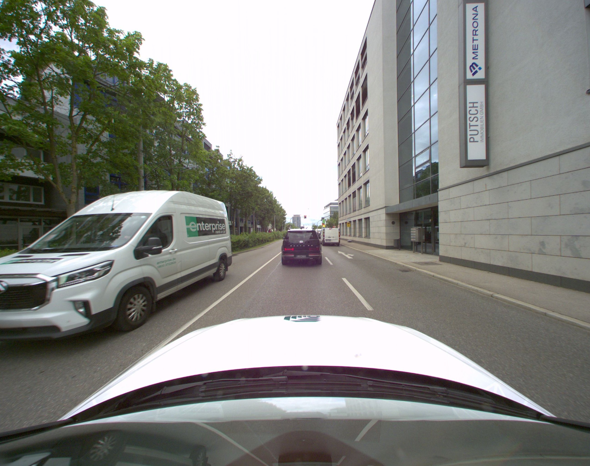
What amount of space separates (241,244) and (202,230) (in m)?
13.9

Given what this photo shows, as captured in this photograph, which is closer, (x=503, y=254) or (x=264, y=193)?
(x=503, y=254)

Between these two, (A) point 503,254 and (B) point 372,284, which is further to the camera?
(A) point 503,254

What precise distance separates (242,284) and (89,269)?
12.6 ft

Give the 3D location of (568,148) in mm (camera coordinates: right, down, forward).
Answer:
(6366, -1933, 5213)

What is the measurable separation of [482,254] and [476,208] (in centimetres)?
166

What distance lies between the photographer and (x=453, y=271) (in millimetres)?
7700

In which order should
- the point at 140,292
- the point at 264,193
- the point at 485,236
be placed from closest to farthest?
1. the point at 140,292
2. the point at 485,236
3. the point at 264,193

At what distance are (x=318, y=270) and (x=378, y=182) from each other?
12.7 meters

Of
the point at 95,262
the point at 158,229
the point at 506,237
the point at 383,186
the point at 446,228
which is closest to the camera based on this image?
the point at 95,262

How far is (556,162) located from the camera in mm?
5504

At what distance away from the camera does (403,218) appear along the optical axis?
17065mm

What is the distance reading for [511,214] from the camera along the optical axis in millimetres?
6692

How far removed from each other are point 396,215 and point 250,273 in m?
13.1

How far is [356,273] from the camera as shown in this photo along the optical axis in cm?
808

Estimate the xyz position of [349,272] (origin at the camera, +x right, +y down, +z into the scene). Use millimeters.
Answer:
(1874, 1513, 8263)

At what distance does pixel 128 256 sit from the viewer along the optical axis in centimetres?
375

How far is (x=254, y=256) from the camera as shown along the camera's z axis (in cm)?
1472

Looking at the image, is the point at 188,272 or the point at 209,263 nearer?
the point at 188,272

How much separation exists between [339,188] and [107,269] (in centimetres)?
3827

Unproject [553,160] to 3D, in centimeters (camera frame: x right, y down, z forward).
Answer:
(639, -176, 556)

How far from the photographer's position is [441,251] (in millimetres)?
10150

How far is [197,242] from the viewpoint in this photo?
5874 millimetres
